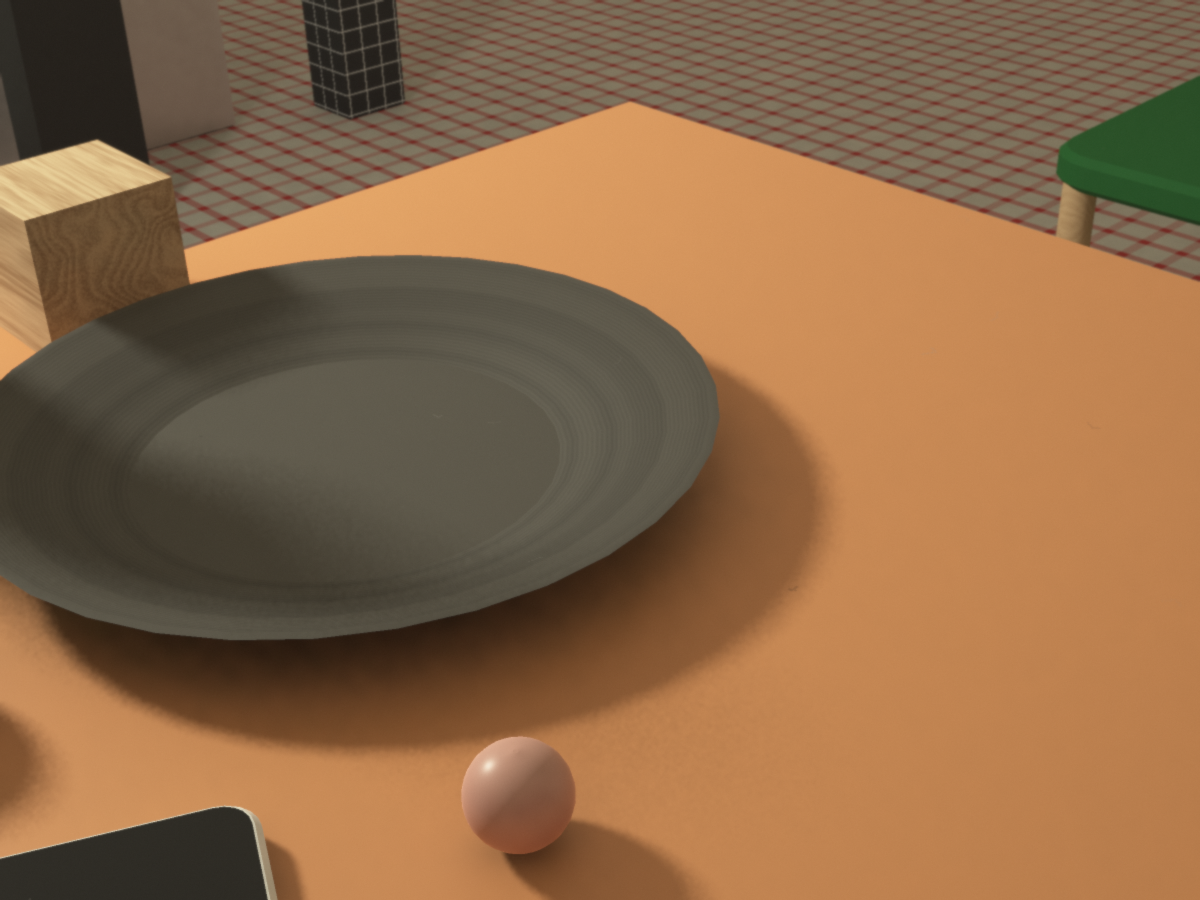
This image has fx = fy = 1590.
Checking: how far is the plate @ (x=343, y=446) from the ball @ (x=518, y=795) (inches)? Number only.
7.7

What depth does the camera see the block @ (x=83, y=239) at (inches)? Number only.
22.4

Please tell me the depth of the plate @ (x=343, y=446) as seen from the camera. Measure in inches. Number only.
20.4

Let me know the depth of the ball @ (x=518, y=795). Measure in inches. Number only.
13.8

